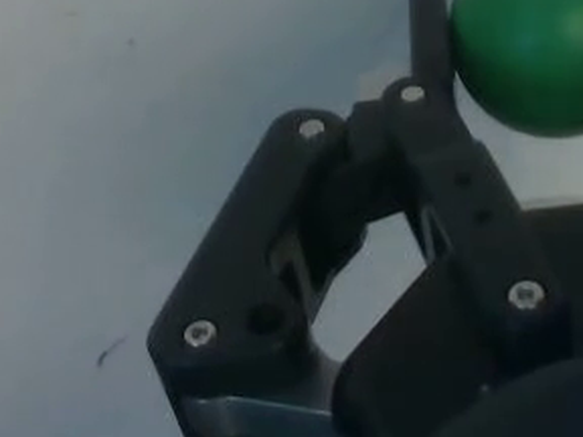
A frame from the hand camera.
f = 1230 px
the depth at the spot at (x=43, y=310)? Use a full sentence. The spot at (x=43, y=310) lies at roughly 40.8 centimeters from the camera.
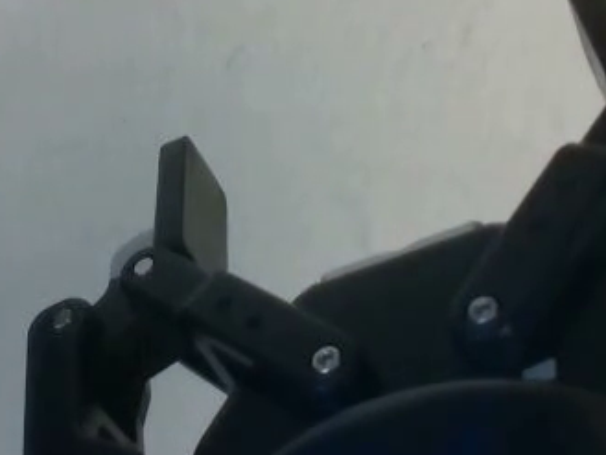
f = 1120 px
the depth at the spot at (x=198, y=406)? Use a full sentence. The spot at (x=198, y=406) lies at roughly 58.5 centimeters from the camera.
